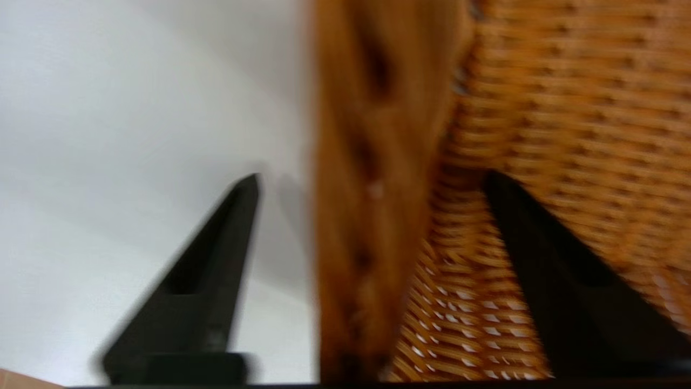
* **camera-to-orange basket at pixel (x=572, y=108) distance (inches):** 4.5
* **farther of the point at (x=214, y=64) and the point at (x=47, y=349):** point at (x=47, y=349)
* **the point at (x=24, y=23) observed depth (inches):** 4.4
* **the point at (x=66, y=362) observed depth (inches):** 8.0
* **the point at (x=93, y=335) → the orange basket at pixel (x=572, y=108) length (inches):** 10.0
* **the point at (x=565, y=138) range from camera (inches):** 4.6
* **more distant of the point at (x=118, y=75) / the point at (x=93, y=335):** point at (x=93, y=335)
